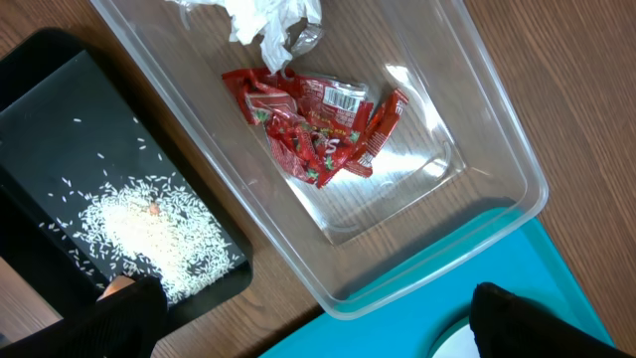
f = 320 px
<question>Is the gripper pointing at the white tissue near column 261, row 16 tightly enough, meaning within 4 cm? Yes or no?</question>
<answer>No</answer>
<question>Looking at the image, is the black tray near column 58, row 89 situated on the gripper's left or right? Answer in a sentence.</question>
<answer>That's left.</answer>
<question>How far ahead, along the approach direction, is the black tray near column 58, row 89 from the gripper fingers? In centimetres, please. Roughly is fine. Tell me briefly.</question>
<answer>Looks like 23 cm.</answer>
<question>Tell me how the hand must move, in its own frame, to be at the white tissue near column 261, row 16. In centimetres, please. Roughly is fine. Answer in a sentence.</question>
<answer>Shift 4 cm left, 8 cm up and 19 cm forward.</answer>
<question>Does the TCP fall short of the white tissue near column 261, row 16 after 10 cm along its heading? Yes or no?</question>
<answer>Yes</answer>
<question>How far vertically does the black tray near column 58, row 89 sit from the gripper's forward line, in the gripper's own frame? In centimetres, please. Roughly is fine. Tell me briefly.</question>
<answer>Just 2 cm up.</answer>
